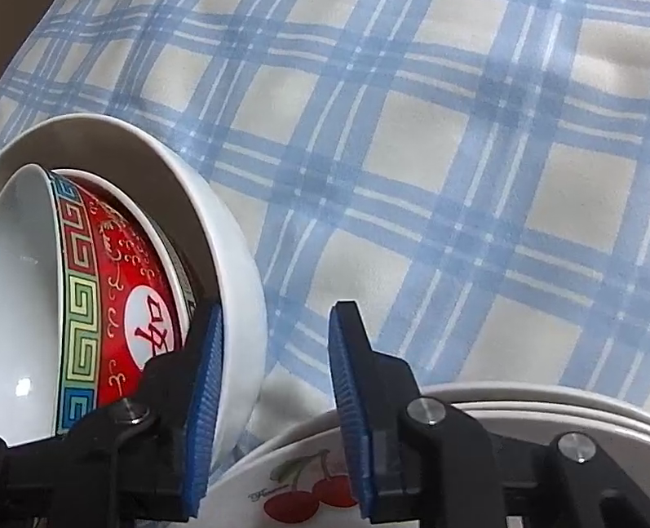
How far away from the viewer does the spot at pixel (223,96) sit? ~0.192m
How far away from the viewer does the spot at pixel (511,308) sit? ~0.140m
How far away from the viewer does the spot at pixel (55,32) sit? ~0.287m
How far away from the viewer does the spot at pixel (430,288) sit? ~0.151m
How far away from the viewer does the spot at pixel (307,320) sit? ~0.163m
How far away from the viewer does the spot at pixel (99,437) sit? ~0.073m
